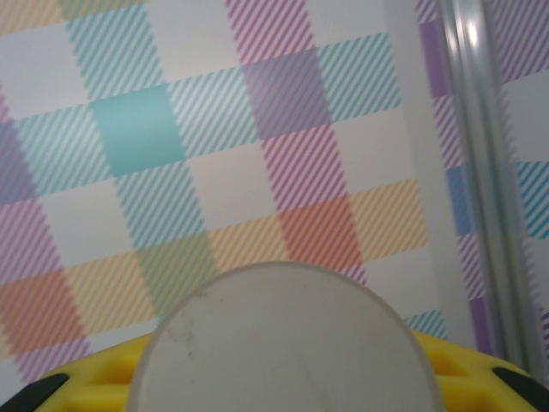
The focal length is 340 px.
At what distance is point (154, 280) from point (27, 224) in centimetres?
15.8

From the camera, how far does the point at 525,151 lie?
361 mm

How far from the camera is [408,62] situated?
396mm

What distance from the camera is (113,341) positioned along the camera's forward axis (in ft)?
1.337

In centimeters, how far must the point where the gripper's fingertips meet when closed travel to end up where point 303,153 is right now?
32.4

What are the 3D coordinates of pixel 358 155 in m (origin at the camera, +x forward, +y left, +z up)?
(0.404, -0.105, 0.062)

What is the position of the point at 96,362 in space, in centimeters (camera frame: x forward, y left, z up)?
(6.6, 3.4, -3.1)

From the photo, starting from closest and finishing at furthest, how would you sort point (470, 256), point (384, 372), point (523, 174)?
point (384, 372) → point (523, 174) → point (470, 256)

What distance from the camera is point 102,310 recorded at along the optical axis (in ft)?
1.320

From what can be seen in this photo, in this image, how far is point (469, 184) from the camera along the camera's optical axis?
41.4 centimetres

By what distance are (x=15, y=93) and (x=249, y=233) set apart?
302mm

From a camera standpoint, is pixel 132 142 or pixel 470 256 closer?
pixel 132 142

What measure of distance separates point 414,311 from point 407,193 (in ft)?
0.501

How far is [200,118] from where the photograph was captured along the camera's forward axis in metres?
0.386

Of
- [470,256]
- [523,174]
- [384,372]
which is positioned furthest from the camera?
[470,256]

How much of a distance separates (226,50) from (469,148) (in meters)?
0.307

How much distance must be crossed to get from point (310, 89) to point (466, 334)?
375 mm

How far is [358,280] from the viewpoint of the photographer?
0.422 meters

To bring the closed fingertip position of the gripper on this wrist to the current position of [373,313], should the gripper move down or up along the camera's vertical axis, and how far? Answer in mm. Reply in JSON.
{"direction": "up", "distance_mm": 17}

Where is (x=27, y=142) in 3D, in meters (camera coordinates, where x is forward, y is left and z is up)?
(0.376, 0.275, 0.073)

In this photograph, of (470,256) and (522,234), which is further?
(470,256)

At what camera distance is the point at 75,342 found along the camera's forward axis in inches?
15.92

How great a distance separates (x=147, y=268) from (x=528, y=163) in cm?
44.3

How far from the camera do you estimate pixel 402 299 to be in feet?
1.409

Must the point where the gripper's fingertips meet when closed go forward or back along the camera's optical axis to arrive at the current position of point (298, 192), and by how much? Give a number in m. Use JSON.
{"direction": "forward", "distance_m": 0.311}

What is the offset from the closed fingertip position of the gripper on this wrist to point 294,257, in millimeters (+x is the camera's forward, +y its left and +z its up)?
(320, -28, -27)

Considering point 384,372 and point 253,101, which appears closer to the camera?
point 384,372
